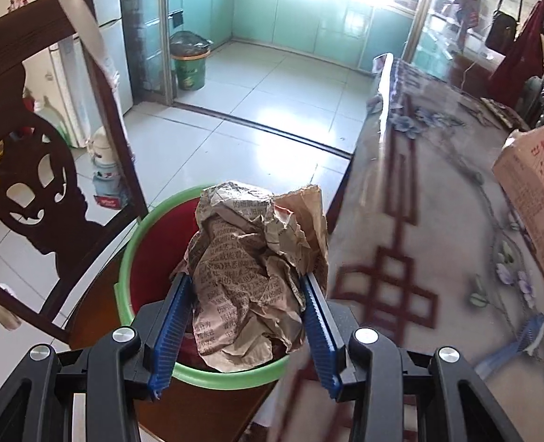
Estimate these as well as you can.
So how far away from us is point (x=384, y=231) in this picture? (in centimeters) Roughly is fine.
27 centimeters
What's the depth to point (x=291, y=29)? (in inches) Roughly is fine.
88 inches
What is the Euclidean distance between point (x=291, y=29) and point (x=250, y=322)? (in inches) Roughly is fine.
110 inches
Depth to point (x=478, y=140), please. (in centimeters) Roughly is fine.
45 centimeters
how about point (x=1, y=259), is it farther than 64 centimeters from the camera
yes
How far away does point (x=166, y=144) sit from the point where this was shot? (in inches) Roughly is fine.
55 inches
